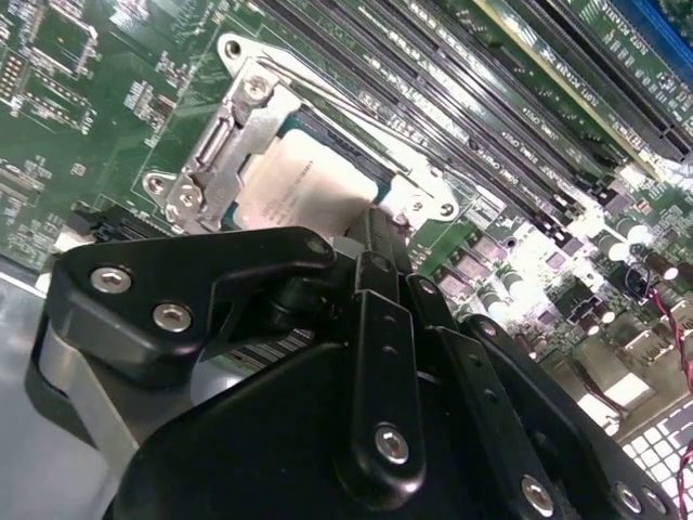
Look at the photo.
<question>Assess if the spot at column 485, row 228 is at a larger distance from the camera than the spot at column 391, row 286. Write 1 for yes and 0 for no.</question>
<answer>1</answer>
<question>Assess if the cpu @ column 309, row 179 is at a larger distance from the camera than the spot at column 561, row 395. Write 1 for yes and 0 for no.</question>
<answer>1</answer>
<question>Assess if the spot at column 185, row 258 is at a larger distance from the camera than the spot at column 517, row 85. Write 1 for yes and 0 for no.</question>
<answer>0</answer>
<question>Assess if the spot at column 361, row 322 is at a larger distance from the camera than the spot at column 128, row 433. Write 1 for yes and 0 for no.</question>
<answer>1</answer>
